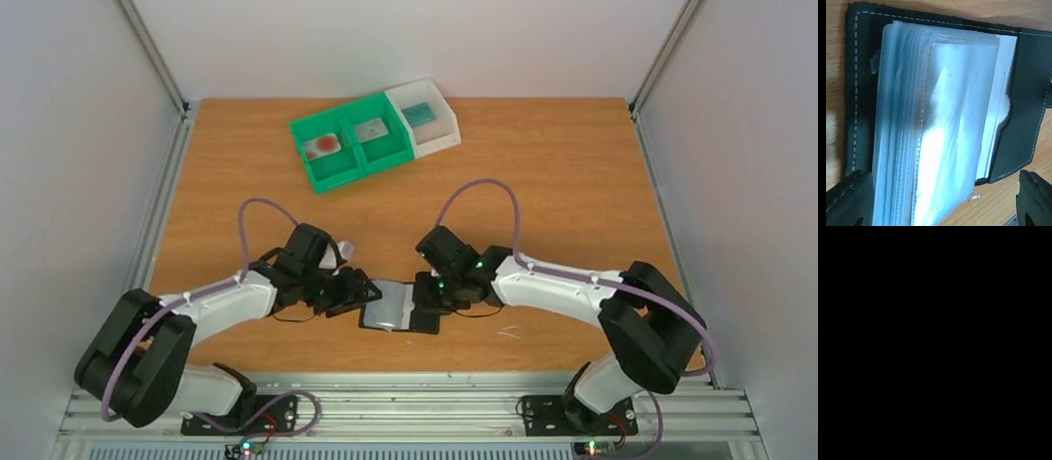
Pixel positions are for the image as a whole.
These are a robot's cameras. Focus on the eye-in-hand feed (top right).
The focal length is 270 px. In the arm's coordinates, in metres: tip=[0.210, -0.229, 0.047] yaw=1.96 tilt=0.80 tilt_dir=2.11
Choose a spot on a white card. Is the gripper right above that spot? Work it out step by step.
White card: pixel (1003, 101)
Going straight down, the gripper lands at: (909, 161)
Offset right in the image: about 0.079 m
Offset up in the image: about 0.002 m
Image right, in the arm's axes = (cos(yaw), sin(yaw)) = (cos(1.96), sin(1.96)) = (-0.379, 0.925)
Image up, in the arm's axes = (-sin(yaw), cos(yaw)) = (-0.925, -0.379)
Move = offset right * image right + offset up * image up = 0.079 * (-0.379, 0.925) + 0.002 * (-0.925, -0.379) = (-0.032, 0.072) m
Goal = tip + move = (0.210, -0.229) + (-0.032, 0.072) = (0.178, -0.157) m
Distance to move = sqrt((-0.032)^2 + 0.072^2) = 0.079 m
Lined up (within 0.02 m)? 0.079 >= 0.02, so no
